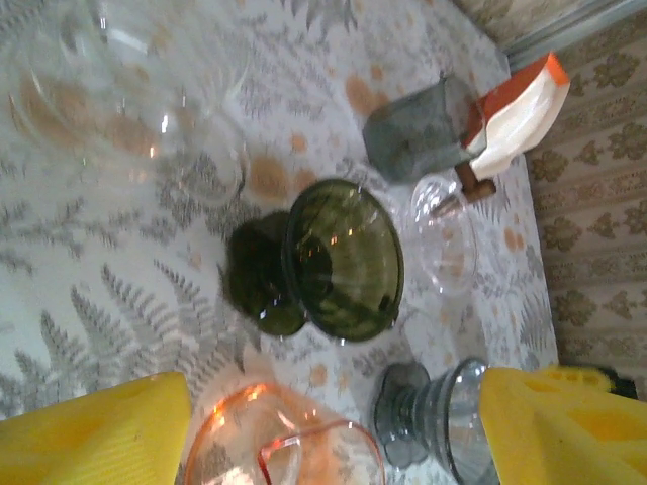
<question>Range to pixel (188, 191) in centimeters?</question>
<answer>27.0</answer>
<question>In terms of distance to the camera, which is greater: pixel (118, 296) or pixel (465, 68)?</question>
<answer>pixel (465, 68)</answer>
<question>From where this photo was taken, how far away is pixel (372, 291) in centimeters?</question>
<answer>28.4</answer>
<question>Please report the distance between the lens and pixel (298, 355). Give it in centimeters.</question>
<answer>30.8</answer>
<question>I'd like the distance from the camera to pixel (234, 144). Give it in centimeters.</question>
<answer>30.3</answer>
